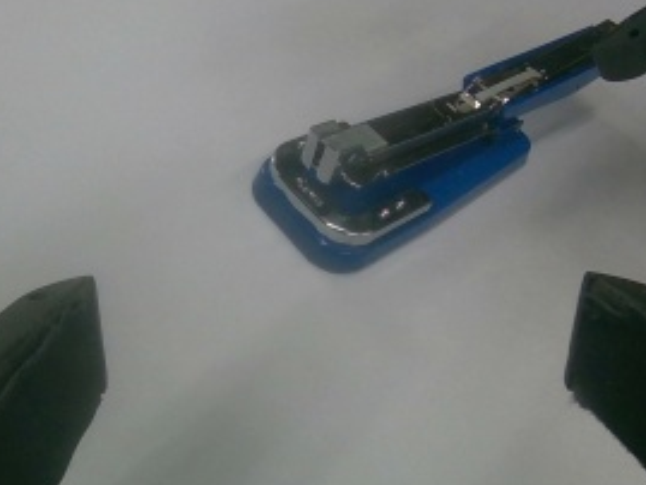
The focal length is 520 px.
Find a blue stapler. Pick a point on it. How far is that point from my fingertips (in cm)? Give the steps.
Where the fingertips would meet: at (328, 298), depth: about 11.4 cm
Blue stapler: at (359, 183), depth: about 18.6 cm
Ahead = object depth - fingertip depth = 18.6 - 11.4 = 7.2 cm
Right of the fingertips: about 1.7 cm
Down from the fingertips: about -3.6 cm
Total distance = sqrt(ahead^2 + right^2 + down^2) = sqrt(7.2^2 + 1.7^2 + (-3.6)^2) = 8.2 cm
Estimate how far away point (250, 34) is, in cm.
28.0
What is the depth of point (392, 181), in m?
0.20
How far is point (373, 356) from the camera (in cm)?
17.4
